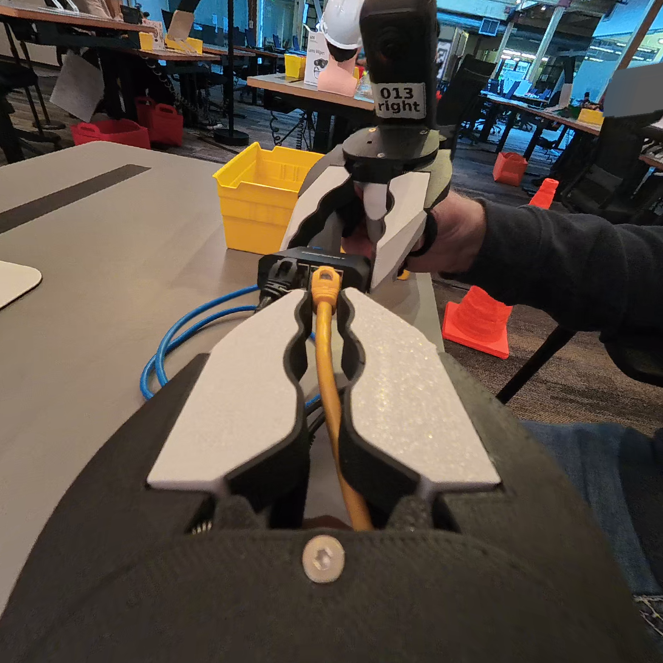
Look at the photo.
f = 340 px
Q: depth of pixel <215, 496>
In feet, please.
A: 0.2
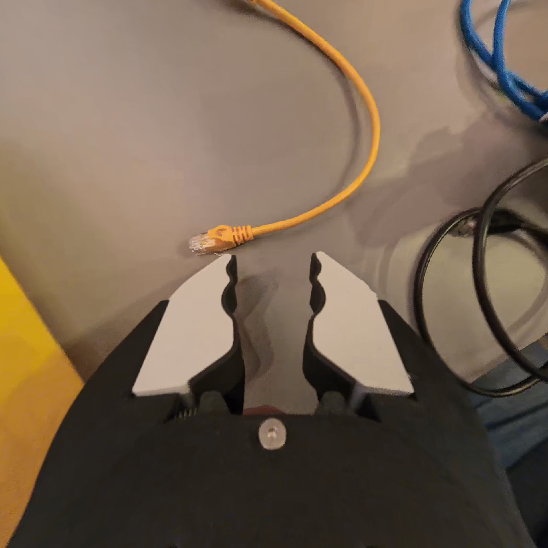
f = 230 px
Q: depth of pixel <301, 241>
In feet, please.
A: 0.5
